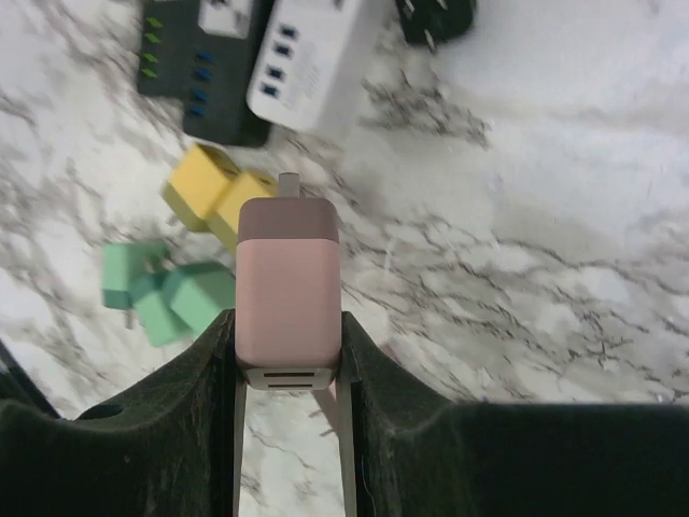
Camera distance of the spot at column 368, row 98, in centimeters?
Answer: Around 26.1 cm
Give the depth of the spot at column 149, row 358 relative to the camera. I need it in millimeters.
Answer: Around 354 mm
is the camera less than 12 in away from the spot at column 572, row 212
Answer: Yes
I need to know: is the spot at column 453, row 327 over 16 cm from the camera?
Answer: Yes
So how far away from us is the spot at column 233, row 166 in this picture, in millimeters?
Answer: Around 297 mm
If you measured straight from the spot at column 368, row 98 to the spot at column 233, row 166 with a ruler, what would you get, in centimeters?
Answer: Around 9.7 cm
